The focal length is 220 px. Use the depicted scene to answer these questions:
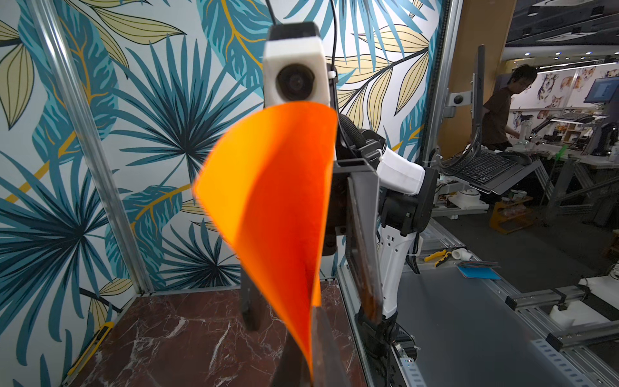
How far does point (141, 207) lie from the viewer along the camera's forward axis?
0.714 meters

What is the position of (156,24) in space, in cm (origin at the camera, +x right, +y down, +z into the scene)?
(-38.8, -40.2, 54.8)

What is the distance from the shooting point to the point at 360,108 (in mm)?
673

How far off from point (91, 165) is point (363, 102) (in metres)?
0.829

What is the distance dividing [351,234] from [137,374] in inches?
28.50

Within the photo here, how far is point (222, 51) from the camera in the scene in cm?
57.9

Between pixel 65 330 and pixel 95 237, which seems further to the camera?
pixel 95 237

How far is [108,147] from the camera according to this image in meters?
0.643

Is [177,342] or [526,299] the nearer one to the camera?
[177,342]

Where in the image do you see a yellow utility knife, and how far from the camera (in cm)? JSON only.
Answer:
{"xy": [90, 348], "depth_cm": 59.6}

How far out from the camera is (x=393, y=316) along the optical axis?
1.685 feet

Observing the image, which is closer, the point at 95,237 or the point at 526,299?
the point at 95,237

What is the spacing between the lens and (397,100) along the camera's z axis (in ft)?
2.229

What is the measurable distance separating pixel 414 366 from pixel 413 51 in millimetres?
804

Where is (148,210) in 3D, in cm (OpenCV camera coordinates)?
(-53.4, 5.5, 71.9)

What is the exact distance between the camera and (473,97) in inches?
23.21

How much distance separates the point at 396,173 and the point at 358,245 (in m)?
0.307

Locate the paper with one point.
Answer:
[268, 201]

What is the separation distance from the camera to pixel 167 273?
0.807 metres
